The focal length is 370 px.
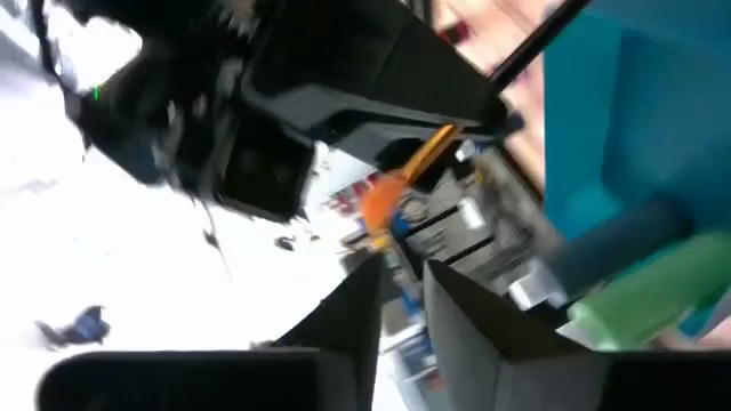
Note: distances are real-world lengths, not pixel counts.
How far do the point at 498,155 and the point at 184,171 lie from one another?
0.550 meters

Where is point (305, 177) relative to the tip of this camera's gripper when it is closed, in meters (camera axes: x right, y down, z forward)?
(-0.041, -0.034, 0.070)

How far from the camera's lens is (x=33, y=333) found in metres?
2.140

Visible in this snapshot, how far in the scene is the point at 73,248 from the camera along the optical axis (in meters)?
2.615

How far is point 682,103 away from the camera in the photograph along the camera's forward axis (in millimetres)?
285

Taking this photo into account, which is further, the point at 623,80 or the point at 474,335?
the point at 623,80

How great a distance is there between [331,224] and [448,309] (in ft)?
15.547

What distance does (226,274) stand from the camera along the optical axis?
381.1cm

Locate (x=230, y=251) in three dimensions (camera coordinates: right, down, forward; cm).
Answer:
(-147.5, 45.7, 392.9)

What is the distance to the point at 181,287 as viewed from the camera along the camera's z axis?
3.243 m

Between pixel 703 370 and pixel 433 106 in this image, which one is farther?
pixel 433 106

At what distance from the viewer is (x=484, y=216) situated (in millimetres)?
3608

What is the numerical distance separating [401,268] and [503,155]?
119.73 inches

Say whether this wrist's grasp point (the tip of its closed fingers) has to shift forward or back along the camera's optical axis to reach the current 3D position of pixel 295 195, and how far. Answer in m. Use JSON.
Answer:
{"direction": "forward", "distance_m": 0.069}

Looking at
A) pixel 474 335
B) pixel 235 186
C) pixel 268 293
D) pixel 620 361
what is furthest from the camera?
pixel 268 293

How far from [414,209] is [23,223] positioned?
314.8 centimetres

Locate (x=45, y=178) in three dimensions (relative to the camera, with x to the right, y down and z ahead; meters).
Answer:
(-2.380, -0.222, 2.688)

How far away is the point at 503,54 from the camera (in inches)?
19.02

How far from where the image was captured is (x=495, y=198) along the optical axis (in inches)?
129.34

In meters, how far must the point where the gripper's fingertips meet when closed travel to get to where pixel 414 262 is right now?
3.531

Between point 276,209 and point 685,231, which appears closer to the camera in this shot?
point 276,209

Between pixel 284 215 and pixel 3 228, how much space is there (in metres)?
3.069

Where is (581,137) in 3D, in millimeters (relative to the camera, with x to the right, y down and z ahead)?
(214, -72, 369)

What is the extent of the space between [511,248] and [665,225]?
320.1 centimetres

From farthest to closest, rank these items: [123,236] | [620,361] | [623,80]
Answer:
1. [123,236]
2. [623,80]
3. [620,361]

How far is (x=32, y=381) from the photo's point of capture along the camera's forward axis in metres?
2.034

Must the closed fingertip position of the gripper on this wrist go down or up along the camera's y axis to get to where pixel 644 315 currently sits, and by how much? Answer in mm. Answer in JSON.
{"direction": "down", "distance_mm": 64}
